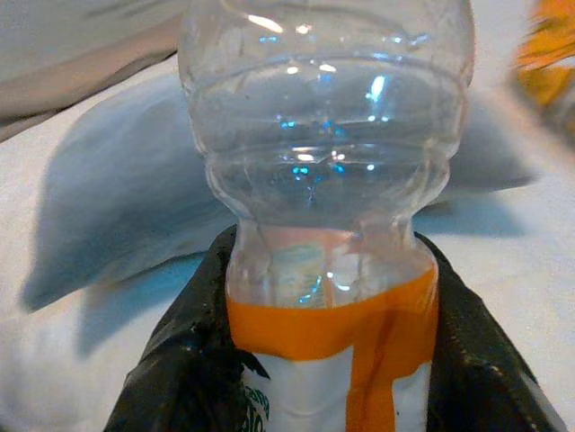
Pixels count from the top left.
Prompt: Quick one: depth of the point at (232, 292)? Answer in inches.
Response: 2.6 inches

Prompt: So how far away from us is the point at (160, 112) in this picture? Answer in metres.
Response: 0.280 metres

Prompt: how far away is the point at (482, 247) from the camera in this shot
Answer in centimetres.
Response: 30.7 centimetres

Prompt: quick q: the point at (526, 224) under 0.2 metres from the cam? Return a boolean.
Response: false

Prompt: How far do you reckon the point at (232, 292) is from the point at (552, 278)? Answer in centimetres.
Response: 30.2 centimetres

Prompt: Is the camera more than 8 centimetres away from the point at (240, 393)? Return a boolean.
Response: false

